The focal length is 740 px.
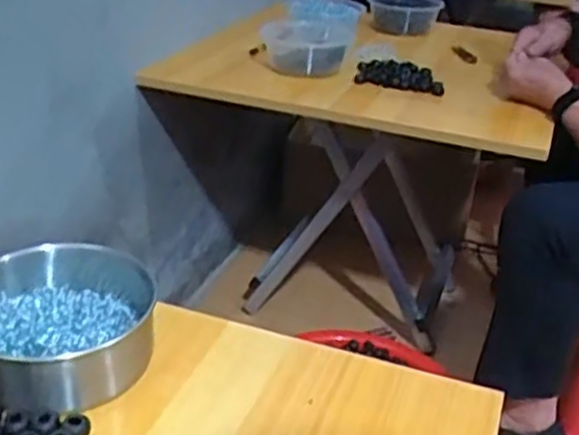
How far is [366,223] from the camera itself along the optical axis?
4.346 feet

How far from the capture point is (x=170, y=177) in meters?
1.279

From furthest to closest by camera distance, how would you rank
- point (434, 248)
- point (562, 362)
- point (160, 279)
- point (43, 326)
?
point (434, 248)
point (160, 279)
point (562, 362)
point (43, 326)

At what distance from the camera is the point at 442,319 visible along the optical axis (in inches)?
57.30

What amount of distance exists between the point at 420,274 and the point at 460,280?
0.103 meters

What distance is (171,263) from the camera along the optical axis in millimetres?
1314

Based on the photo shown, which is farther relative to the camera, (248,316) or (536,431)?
(248,316)

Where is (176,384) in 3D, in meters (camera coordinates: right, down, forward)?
(-0.080, 0.117, 0.525)

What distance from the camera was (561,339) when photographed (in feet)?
3.414

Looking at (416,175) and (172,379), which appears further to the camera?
(416,175)

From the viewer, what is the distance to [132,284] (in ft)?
1.888

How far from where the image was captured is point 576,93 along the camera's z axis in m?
1.032

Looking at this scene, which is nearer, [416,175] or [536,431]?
[536,431]

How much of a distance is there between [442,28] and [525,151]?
0.568 metres

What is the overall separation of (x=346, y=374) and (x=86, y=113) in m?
0.645

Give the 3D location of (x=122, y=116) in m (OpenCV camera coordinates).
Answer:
(-0.252, -0.151, 1.121)

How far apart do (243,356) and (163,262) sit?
30.43 inches

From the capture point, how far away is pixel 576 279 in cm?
96.7

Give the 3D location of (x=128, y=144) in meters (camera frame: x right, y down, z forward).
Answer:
(-0.248, -0.113, 1.153)

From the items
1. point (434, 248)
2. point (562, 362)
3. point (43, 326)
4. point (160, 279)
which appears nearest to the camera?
point (43, 326)

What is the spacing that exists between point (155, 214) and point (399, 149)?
0.508m

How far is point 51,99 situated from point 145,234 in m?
0.341

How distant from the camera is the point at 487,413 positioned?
0.501 metres
